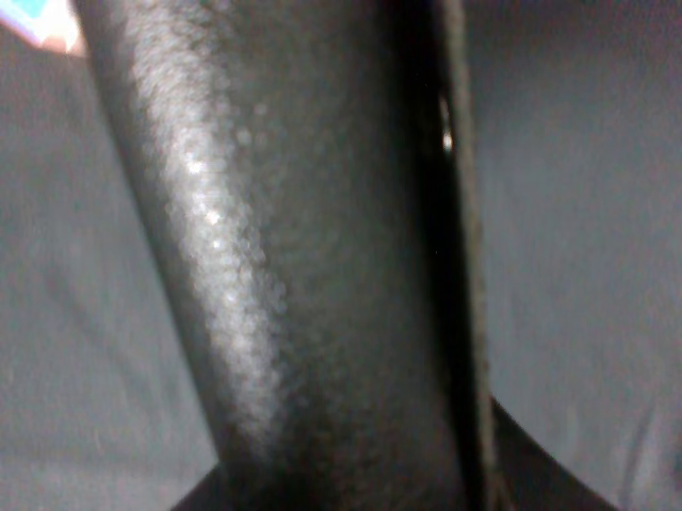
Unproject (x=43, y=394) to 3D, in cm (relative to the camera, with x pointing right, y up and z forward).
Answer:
(-12.0, -5.8, 26.5)

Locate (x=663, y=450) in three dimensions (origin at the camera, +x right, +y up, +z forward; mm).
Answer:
(133, -82, 268)

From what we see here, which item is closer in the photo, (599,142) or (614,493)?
(599,142)

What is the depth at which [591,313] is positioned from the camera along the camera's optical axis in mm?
258

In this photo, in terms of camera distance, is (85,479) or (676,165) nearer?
(676,165)

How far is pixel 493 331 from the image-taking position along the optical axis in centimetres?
26.0

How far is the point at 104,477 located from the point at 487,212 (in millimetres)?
189

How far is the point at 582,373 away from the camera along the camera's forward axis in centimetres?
26.3

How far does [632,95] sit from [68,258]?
0.223 metres

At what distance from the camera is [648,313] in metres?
0.258

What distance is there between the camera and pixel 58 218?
0.252 m

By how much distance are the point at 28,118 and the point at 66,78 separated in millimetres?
21

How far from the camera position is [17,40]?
239 millimetres

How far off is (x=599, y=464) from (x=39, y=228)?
0.799 ft

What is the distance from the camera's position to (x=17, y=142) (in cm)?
24.7

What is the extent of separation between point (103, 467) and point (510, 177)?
202 mm

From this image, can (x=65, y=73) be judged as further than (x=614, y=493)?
No

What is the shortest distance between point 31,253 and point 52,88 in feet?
0.210

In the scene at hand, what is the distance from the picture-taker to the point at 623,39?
23.8 centimetres

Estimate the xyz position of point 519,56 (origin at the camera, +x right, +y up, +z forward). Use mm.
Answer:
(66, 72, 240)

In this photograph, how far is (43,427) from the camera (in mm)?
268
